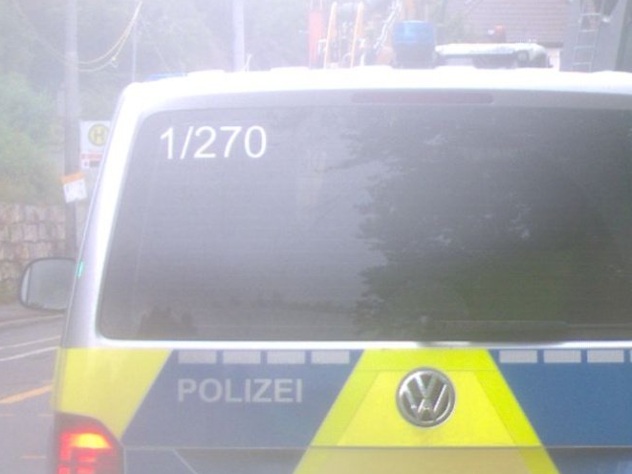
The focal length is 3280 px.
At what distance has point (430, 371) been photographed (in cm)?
755

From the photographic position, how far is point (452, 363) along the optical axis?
7527mm

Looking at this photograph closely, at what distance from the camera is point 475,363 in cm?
753

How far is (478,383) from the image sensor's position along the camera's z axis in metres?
7.56

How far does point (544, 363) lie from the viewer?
7554 millimetres

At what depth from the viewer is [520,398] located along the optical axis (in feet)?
24.8
